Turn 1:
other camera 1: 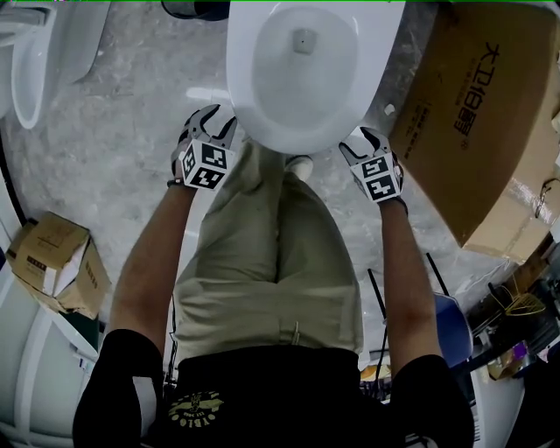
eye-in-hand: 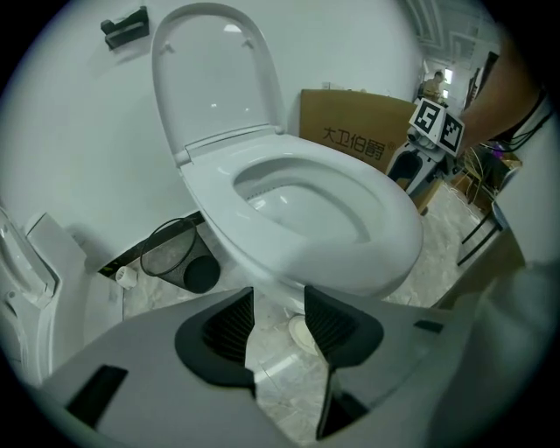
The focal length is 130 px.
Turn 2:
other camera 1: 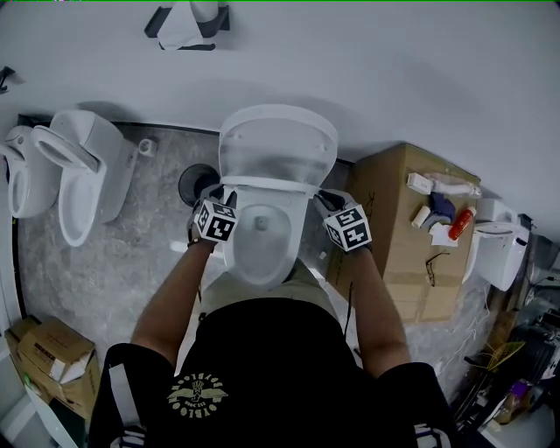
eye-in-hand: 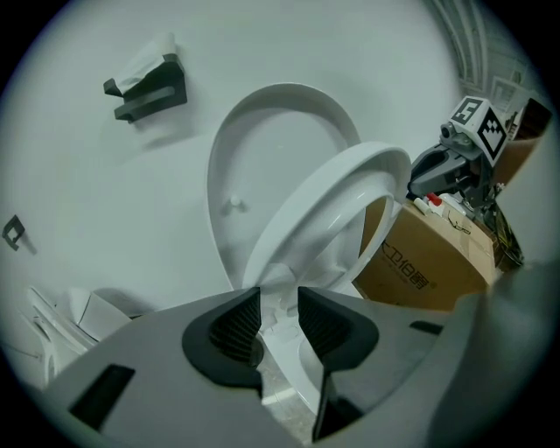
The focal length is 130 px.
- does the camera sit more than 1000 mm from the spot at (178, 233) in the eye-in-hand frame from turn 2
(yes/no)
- no
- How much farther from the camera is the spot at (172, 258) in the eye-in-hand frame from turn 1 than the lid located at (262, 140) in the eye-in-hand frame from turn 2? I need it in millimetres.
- 442 mm
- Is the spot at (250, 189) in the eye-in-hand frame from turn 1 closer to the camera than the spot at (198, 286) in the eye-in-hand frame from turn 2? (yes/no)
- yes
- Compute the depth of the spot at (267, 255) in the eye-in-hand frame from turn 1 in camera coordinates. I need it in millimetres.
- 134 mm
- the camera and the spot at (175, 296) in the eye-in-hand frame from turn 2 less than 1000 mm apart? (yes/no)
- yes
